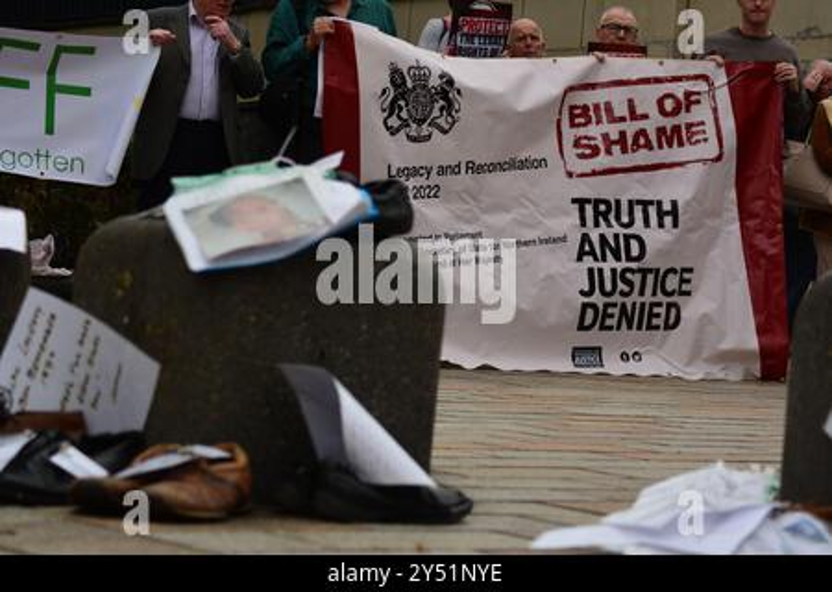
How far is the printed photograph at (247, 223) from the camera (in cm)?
482.0
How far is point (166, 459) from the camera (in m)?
4.55
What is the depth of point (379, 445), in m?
4.63
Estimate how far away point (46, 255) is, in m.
9.55
